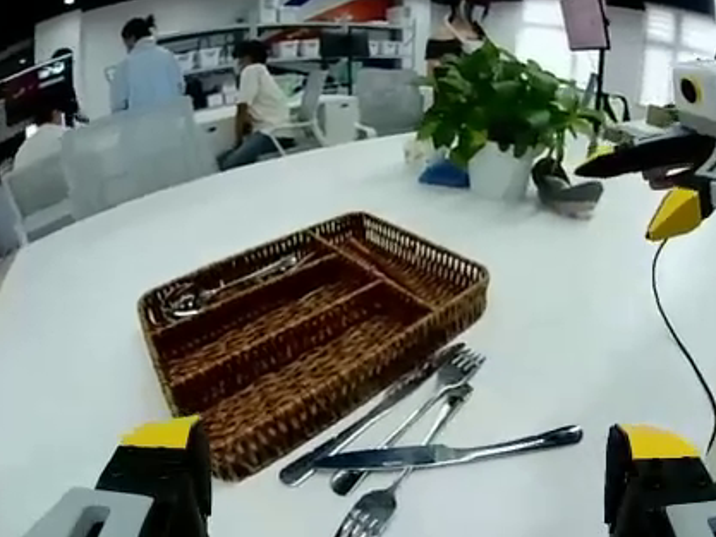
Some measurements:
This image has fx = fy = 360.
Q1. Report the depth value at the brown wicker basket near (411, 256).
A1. around 49.1 centimetres

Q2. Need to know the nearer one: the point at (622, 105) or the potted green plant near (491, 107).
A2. the potted green plant near (491, 107)

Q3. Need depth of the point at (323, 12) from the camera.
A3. around 388.9 centimetres

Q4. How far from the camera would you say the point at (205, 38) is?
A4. around 344.7 centimetres

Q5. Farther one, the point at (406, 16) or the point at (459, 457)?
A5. the point at (406, 16)

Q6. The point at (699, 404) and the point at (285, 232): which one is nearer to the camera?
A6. the point at (699, 404)

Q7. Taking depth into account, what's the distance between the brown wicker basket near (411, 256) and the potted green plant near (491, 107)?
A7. around 31.7 centimetres

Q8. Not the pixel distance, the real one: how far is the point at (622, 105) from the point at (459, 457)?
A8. around 371.3 centimetres

